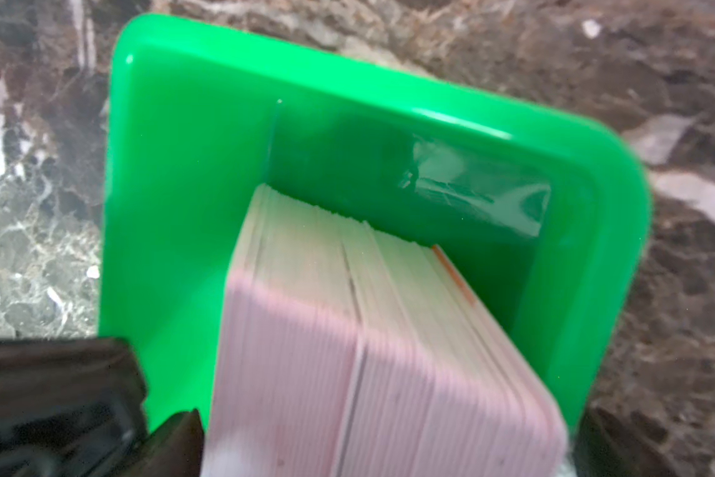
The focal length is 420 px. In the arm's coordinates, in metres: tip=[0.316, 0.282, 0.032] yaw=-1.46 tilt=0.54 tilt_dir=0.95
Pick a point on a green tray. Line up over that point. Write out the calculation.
Green tray: at (496, 178)
Where the gripper would land: (416, 386)
Offset right in the picture ≈ 0.019 m
Offset up in the picture ≈ 0.053 m
Picture right, in the arm's axes = (cos(yaw), sin(yaw)) = (cos(-1.46), sin(-1.46)) = (0.111, -0.994)
Picture up, in the arm's axes = (-sin(yaw), cos(yaw)) = (0.994, 0.111)
Move = offset right · picture right + offset up · picture up = 0.019 · (0.111, -0.994) + 0.053 · (0.994, 0.111) = (0.055, -0.013) m
Goal = tip + move = (0.316, 0.282) + (0.055, -0.013) = (0.371, 0.269) m
Distance to move = √(0.055² + (-0.013)²) = 0.057 m
Already lined up (within 0.02 m)? 0.057 ≥ 0.02, so no
